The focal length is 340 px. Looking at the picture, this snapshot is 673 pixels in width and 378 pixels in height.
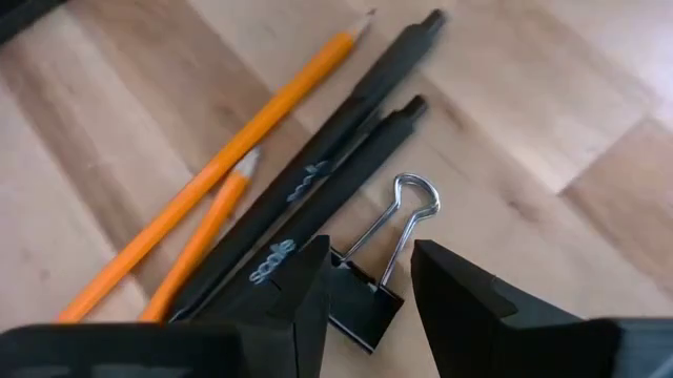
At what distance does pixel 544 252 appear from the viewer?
10.5 centimetres

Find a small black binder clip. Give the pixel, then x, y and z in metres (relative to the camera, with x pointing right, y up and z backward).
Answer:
(363, 308), at (0.006, -0.038, -0.110)

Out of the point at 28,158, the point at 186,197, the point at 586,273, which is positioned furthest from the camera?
the point at 28,158

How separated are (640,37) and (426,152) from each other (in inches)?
3.01

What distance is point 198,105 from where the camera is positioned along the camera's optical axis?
0.133m

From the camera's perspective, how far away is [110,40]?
0.145 metres

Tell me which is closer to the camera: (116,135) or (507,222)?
(507,222)

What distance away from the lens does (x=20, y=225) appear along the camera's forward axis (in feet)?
0.464

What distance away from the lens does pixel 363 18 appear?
125 mm

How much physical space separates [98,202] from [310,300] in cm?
11.4

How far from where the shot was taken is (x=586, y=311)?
101mm

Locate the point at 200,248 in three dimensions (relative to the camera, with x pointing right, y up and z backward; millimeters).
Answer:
(-51, -21, -122)

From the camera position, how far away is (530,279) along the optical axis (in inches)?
4.11

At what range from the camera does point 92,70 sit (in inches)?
5.71

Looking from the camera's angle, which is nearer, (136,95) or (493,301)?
(493,301)

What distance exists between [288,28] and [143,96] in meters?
0.066

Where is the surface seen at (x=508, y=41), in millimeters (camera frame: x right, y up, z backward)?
(56, 51, -115)

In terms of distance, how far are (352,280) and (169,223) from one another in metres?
0.071
